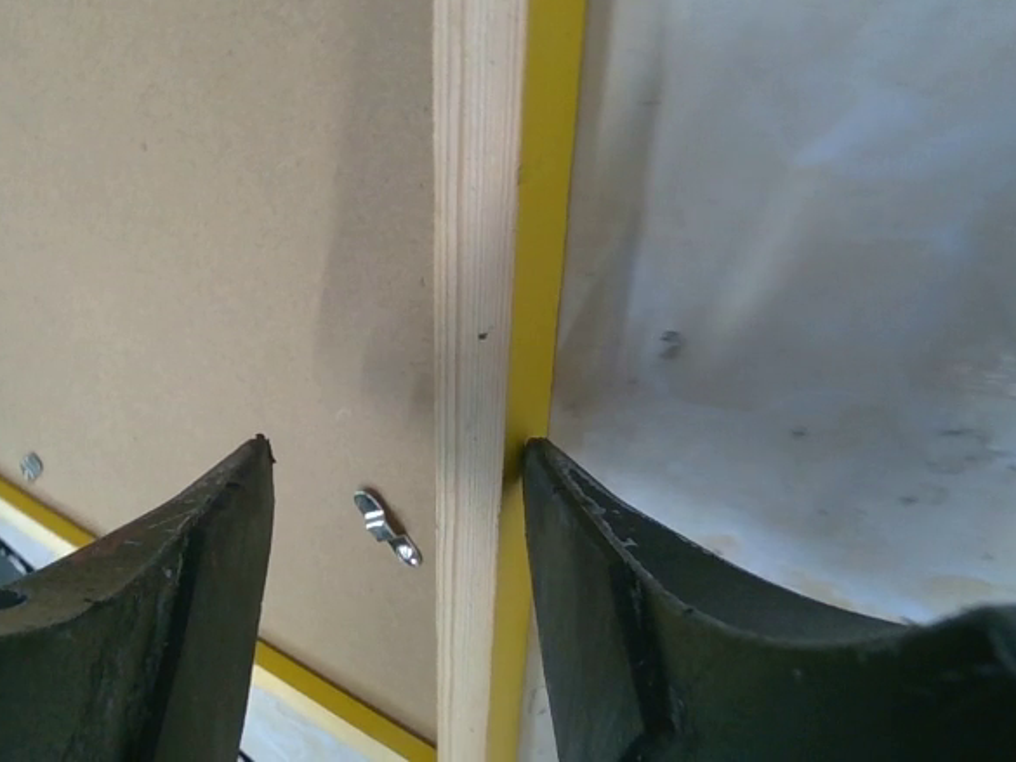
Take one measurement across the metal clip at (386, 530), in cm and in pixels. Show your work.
Physical size ≈ 2.6 cm
Edge pixels: (356, 491), (414, 567)
Size in pixels = √((414 - 356)² + (567 - 491)²) = 96 px
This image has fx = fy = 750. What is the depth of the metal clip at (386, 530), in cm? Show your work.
Distance from the camera = focal length · physical size / size in pixels = 750 · 2.6 / 96 = 20.3 cm
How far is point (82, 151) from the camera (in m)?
0.200
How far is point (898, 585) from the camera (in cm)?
12.9
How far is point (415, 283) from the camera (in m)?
0.156
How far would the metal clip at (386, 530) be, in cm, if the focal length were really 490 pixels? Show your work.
Distance from the camera = focal length · physical size / size in pixels = 490 · 2.6 / 96 = 13.3 cm
